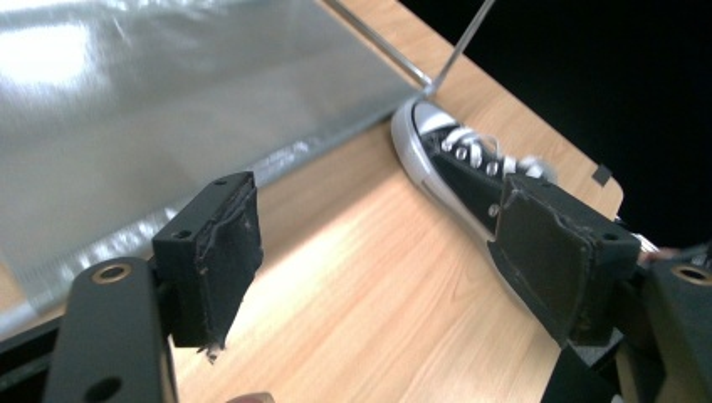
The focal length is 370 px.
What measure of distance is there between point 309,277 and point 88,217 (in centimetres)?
16.0

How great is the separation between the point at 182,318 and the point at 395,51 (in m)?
0.491

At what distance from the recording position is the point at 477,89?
52.8 centimetres

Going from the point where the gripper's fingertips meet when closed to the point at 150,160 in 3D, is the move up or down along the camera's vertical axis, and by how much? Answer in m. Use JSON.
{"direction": "up", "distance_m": 0.028}

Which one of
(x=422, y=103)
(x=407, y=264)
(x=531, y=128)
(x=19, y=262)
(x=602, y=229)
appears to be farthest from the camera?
(x=531, y=128)

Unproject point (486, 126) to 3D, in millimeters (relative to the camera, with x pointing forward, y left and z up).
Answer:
(482, -172, 99)

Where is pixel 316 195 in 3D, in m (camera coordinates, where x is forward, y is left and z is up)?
(0.327, 0.035, 0.006)

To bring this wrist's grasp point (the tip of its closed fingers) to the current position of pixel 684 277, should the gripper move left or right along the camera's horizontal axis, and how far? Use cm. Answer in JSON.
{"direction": "right", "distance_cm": 5.4}

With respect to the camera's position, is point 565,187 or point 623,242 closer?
point 623,242

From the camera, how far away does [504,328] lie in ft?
1.039

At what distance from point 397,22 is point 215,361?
52.0 cm

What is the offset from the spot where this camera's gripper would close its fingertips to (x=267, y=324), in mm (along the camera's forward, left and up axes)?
(145, 66, -90)

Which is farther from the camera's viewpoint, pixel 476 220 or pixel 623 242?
pixel 476 220

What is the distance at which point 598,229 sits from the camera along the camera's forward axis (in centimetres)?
7.4

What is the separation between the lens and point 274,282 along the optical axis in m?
0.270

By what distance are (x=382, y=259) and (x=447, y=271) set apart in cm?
6.4

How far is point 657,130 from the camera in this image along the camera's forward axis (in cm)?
67.9

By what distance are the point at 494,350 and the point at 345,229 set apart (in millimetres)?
160

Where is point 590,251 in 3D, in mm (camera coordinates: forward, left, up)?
(70, -45, -10)

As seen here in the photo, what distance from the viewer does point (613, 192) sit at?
50.4cm

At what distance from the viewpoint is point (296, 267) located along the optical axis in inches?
11.14

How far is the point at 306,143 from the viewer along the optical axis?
35.4cm

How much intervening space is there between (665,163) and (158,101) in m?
0.859

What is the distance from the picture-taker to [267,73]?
1.289 feet

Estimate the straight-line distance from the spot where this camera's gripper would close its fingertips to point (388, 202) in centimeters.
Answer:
24.5

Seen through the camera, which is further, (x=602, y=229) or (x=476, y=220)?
(x=476, y=220)

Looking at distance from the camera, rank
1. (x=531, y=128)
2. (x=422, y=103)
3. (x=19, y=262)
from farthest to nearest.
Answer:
(x=531, y=128)
(x=422, y=103)
(x=19, y=262)
